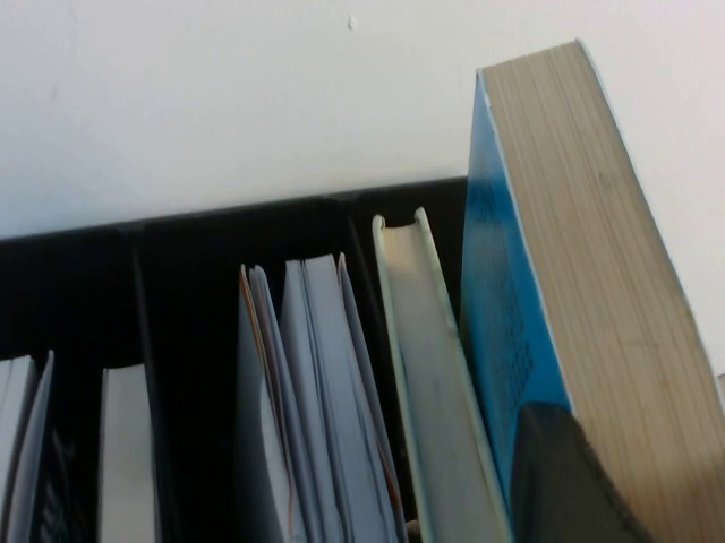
Camera-to-surface at (696, 18) range, in inches?
Maybe 12.9 inches.

So how far away from us is the surface at (685, 155) in this picture, in inches?
It's roughly 15.3 inches from the lens.

Depth of the surface at (706, 459) from the viewer, in inches?
About 4.0 inches.

Is the surface at (424, 136) in front of the surface at (711, 223), as seen from the camera? Yes or no?
Yes

